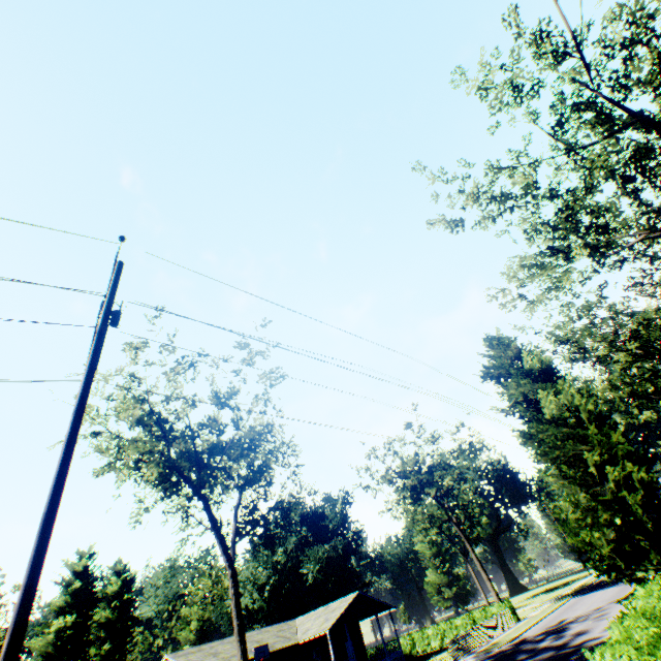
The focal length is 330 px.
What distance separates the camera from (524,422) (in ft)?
72.5

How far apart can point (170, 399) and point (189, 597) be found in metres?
79.0

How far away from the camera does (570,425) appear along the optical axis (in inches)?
733

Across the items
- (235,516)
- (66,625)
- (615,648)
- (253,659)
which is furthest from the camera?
(66,625)

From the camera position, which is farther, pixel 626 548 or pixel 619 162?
pixel 619 162

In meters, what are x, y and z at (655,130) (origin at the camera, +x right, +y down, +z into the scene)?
(13.87, -8.53, 14.11)

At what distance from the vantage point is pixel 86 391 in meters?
5.98

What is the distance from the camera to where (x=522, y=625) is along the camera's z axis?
98.0 ft

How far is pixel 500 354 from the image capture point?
23125mm

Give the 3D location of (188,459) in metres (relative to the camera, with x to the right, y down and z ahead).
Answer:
(-8.87, 8.03, 20.64)

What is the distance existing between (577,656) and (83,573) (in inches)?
2556

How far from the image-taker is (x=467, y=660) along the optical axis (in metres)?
23.6

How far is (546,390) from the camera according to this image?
65.3ft

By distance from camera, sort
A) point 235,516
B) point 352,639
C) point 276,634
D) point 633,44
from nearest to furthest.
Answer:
point 633,44 < point 235,516 < point 276,634 < point 352,639

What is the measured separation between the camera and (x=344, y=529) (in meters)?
55.8

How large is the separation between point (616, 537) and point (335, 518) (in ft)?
155

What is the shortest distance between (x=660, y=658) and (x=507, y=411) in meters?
17.7

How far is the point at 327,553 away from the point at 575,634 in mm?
37605

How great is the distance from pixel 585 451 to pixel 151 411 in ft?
85.1

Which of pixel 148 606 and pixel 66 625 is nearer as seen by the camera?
pixel 66 625

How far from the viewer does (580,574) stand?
68000 millimetres

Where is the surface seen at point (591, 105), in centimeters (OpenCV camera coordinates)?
(1130, -973, 1432)

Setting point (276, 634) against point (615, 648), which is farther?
point (276, 634)
